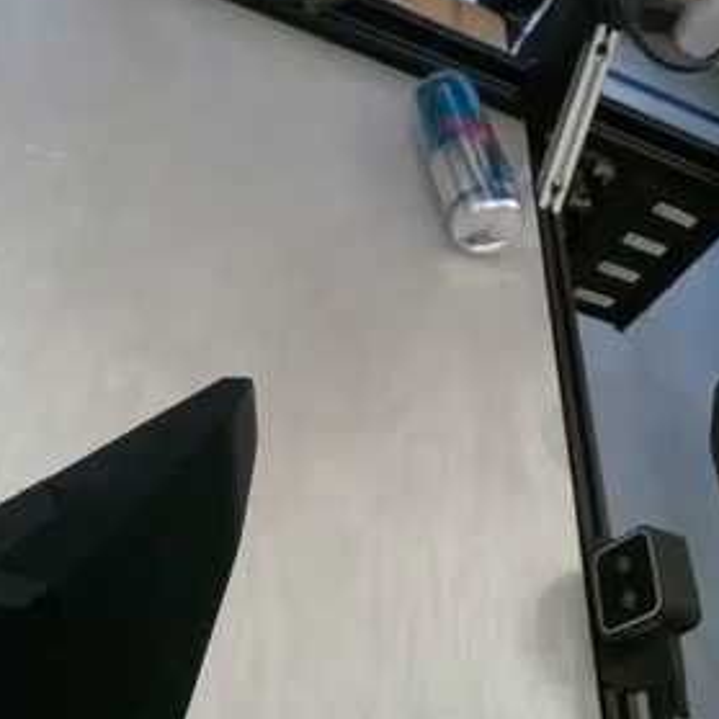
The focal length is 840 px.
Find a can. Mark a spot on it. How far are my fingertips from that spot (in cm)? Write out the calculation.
Where the fingertips would meet: at (482, 412), depth ≈ 11.0 cm
Can: at (475, 176), depth ≈ 58.1 cm
Ahead = object depth - fingertip depth = 58.1 - 11.0 = 47.1 cm
Right of the fingertips ≈ 3.9 cm
Down from the fingertips ≈ -8.1 cm
Total distance = √(ahead² + right² + down²) = √(47.1² + 3.9² + (-8.1)²) = 48.0 cm
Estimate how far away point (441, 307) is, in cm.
53.5
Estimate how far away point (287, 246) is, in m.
0.51
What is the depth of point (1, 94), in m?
0.49
